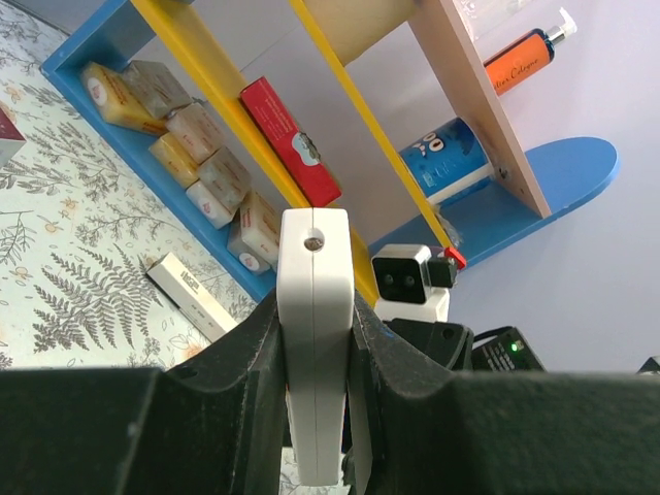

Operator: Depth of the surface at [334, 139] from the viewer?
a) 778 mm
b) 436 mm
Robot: a
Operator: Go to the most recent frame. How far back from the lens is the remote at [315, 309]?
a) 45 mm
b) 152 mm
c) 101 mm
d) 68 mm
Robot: c
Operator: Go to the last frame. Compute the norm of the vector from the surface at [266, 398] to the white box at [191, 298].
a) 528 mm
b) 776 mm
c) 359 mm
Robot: c
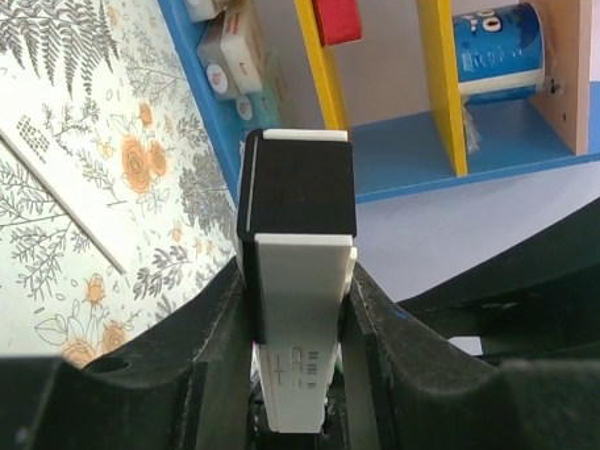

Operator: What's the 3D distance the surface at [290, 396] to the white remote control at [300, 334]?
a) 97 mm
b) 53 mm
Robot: b
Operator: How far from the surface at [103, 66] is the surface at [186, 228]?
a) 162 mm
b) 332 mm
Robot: a
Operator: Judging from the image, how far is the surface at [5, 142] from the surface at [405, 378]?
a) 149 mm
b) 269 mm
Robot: b
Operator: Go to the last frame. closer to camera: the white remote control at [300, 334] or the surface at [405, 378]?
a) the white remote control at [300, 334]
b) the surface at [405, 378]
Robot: b
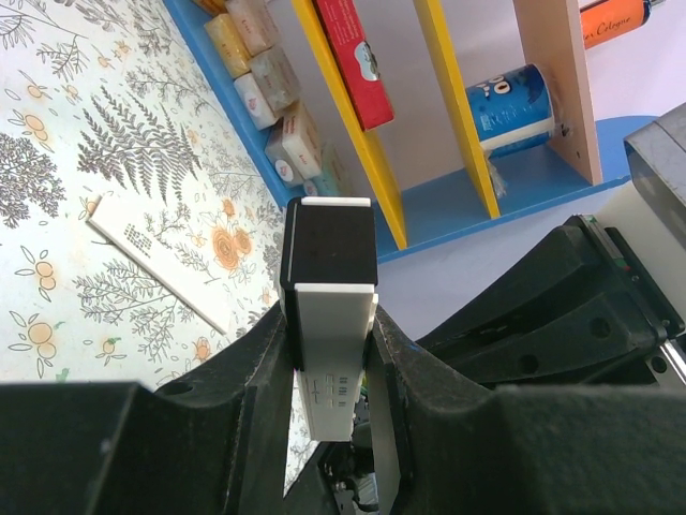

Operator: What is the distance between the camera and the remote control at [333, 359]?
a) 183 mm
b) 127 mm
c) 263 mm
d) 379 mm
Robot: b
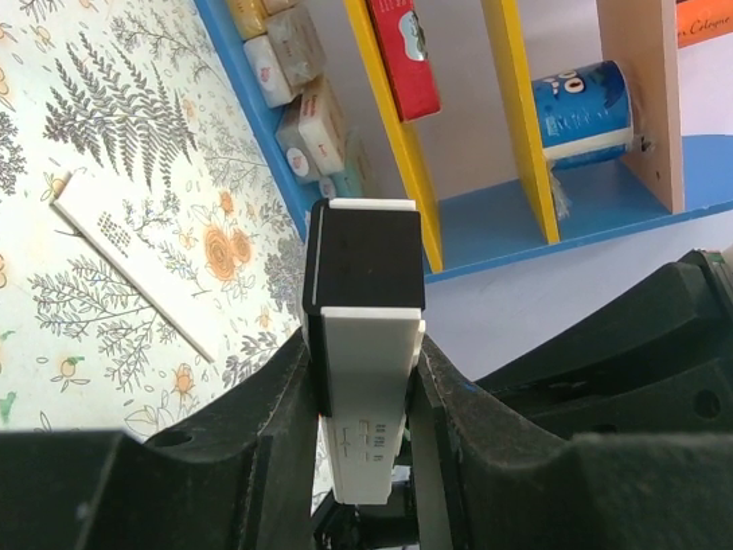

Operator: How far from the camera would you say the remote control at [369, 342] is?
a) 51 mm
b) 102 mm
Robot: b
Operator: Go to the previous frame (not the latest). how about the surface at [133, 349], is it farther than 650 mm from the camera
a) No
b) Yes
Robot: a
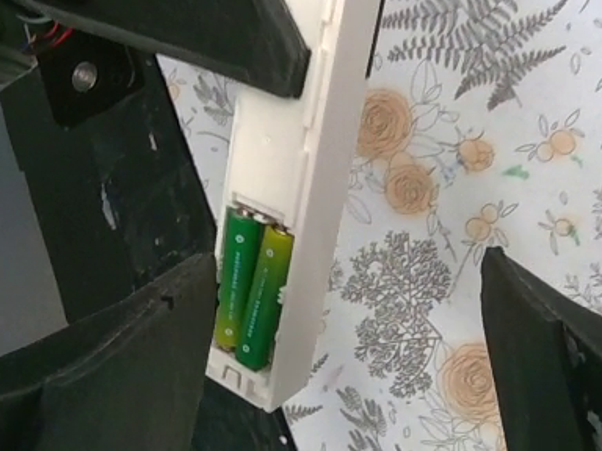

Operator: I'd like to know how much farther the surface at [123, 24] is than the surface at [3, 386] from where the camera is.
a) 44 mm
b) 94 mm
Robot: b
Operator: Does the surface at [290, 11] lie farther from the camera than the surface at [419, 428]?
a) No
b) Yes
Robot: a
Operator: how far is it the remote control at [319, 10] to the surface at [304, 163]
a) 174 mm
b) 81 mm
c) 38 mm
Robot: c
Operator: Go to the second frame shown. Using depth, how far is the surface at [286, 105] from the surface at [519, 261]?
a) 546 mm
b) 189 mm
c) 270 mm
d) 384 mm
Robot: a
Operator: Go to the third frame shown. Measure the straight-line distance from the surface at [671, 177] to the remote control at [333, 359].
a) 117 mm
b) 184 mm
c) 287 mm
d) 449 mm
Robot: a
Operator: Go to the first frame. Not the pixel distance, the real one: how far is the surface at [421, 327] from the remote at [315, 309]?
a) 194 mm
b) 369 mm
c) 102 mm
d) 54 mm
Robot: a
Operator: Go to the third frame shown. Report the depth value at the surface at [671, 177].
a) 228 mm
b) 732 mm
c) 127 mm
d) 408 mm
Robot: c
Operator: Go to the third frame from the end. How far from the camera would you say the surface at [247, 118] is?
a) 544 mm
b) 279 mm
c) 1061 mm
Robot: a
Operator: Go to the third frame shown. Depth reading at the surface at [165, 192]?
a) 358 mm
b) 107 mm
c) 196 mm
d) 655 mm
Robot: a
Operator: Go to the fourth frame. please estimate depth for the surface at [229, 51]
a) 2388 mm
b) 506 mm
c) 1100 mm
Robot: b
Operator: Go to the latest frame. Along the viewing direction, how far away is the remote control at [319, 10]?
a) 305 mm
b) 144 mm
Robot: b
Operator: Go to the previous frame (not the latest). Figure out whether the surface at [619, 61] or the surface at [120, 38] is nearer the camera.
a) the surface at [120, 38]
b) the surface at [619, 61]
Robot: a
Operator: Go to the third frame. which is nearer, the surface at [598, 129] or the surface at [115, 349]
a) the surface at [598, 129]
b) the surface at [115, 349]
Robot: b
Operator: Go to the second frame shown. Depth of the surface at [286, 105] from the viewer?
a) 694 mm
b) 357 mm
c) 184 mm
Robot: a
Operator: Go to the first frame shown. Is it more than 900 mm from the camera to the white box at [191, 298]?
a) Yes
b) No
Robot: b
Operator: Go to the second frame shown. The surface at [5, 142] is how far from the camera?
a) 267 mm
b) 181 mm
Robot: a
